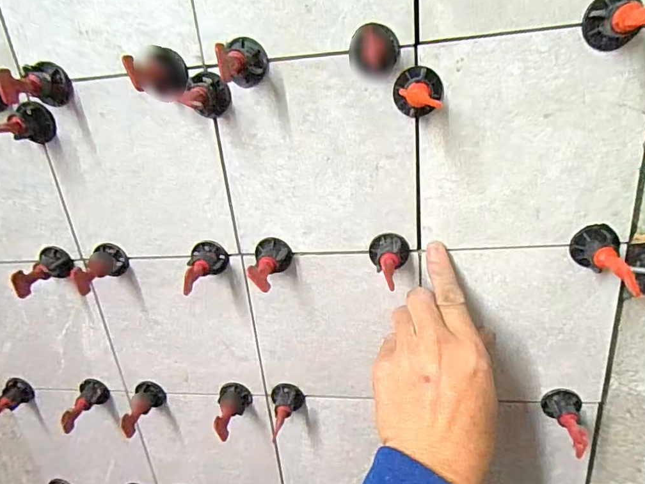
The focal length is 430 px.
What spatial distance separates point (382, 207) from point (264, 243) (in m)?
0.102

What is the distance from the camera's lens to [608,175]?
303 mm

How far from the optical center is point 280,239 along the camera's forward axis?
35.8 cm

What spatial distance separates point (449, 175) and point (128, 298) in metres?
0.302

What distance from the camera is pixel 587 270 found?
1.075ft

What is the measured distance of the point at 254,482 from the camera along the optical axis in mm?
477

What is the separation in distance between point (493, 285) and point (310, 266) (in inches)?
5.83

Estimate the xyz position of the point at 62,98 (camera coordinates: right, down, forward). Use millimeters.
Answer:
(-200, -110, 332)

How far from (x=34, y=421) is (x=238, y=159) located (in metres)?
0.391

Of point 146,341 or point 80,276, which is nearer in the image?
point 80,276

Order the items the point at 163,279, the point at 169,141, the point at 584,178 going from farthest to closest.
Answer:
the point at 163,279 → the point at 169,141 → the point at 584,178

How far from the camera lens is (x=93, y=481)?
20.18 inches

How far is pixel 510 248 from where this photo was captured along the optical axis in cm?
33.2

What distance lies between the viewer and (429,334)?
300mm

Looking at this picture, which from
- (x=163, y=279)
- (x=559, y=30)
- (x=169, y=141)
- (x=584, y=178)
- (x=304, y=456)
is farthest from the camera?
(x=304, y=456)

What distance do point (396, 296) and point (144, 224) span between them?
22.2 centimetres

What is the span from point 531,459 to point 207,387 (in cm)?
32.0

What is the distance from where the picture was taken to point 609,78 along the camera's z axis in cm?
28.0

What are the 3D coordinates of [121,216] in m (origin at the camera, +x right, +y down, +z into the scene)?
(-0.173, -0.022, 0.372)

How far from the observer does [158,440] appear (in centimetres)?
46.6

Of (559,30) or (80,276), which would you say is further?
(80,276)

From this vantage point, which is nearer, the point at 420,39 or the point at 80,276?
the point at 420,39

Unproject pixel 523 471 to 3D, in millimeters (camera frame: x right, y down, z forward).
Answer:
(193, 220, 416)
